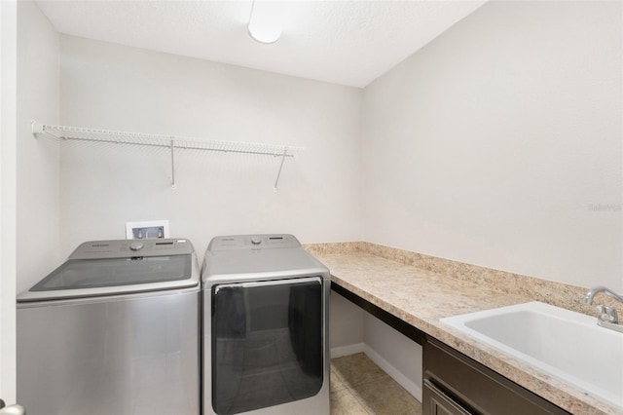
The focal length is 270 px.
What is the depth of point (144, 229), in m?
1.95
